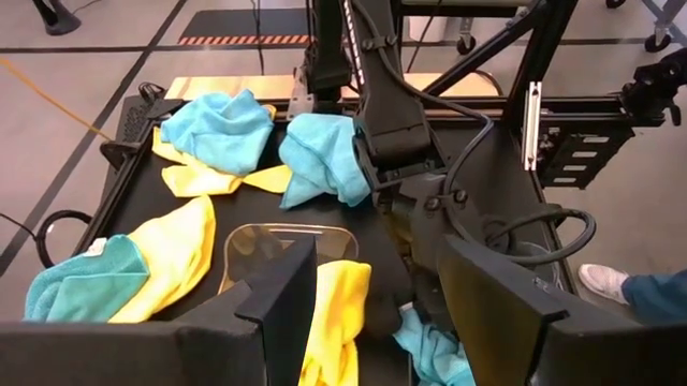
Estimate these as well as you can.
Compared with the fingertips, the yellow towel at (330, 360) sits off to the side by 1.0 inches left.
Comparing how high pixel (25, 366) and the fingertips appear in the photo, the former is lower.
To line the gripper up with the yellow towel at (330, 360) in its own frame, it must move 8.0 inches down.
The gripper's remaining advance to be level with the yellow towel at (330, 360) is 6.3 inches.
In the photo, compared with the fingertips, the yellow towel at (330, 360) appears lower.
